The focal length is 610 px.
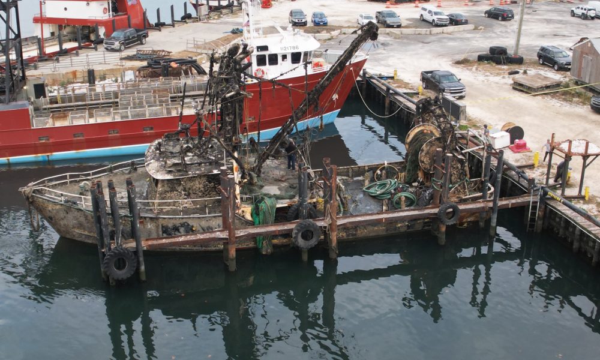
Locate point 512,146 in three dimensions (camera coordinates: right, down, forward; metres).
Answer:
(9.90, -1.58, 28.36)

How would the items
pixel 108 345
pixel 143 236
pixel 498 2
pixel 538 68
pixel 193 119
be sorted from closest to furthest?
pixel 108 345 → pixel 143 236 → pixel 193 119 → pixel 538 68 → pixel 498 2

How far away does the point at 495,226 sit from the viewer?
23.8 metres

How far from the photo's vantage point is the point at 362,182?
26.2 metres

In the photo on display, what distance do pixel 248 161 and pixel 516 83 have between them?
21.0 metres

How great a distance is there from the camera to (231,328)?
1969 centimetres

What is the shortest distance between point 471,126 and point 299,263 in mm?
14616

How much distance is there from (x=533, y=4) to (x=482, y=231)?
52740 millimetres

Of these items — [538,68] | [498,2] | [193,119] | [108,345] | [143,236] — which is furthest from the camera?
[498,2]

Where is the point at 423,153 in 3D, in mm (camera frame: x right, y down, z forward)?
(4931, -1063, 24250)

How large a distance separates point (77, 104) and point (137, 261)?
16525mm

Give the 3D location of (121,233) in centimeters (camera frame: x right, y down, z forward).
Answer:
(-612, 182, 2089)

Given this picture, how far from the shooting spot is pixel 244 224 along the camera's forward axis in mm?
22234

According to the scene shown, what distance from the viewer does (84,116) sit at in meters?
32.9

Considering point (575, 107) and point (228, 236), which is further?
point (575, 107)

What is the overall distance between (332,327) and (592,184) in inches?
510

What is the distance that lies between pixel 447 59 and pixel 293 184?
86.0ft

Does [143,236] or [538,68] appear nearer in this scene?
[143,236]

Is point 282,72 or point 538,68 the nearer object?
point 282,72

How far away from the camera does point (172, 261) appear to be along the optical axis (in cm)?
2264

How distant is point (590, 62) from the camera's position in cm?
3641

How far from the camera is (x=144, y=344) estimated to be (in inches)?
745

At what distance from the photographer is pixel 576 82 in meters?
38.4
